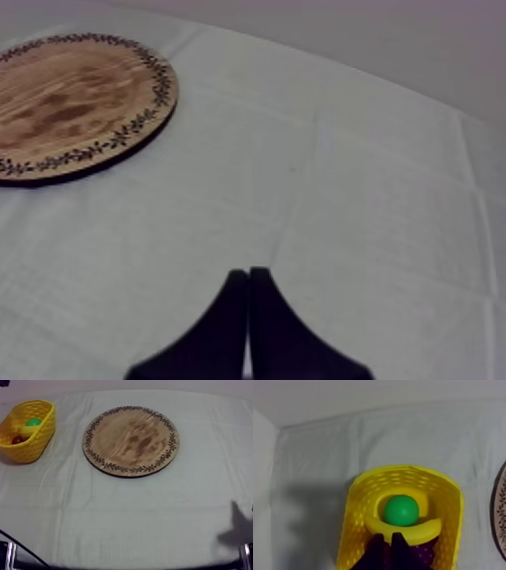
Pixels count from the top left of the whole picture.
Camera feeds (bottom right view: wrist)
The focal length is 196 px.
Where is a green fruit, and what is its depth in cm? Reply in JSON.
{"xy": [401, 510], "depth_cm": 34.8}
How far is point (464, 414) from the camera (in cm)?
41.7
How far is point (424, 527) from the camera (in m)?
0.333
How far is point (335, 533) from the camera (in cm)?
41.2
